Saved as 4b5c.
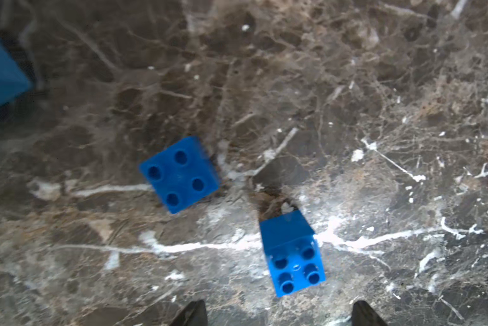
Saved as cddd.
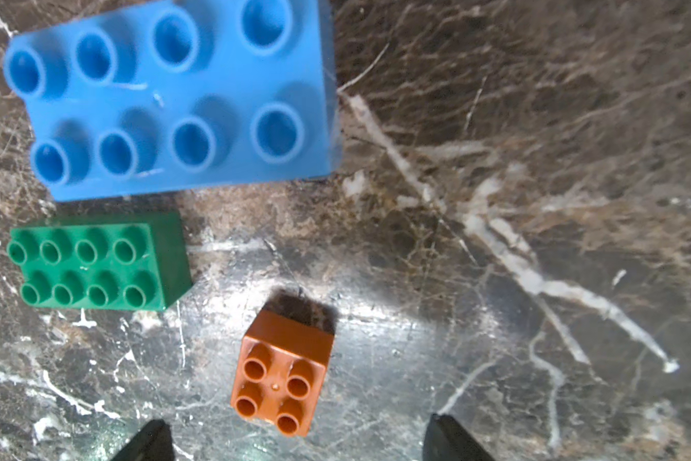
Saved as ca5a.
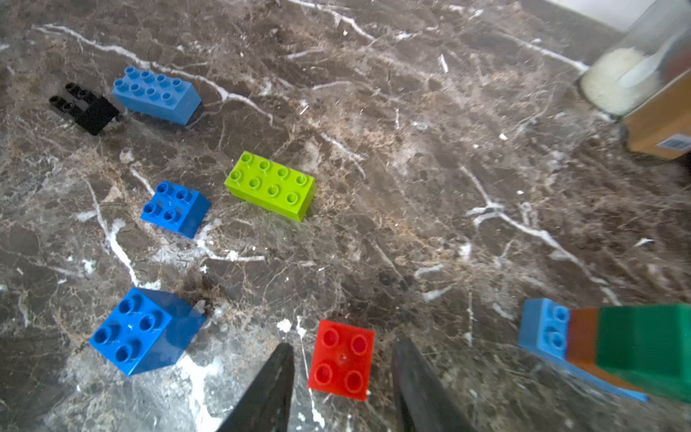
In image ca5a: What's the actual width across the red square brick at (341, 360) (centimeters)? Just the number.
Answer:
3.2
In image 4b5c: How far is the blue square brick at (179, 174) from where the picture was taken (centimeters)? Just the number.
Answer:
12.1
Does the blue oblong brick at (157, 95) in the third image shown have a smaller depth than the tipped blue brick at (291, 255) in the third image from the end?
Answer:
Nope
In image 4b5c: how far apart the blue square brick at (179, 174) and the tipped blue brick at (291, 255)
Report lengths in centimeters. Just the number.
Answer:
7.6
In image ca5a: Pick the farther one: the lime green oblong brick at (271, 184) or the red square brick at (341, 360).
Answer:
lime green oblong brick
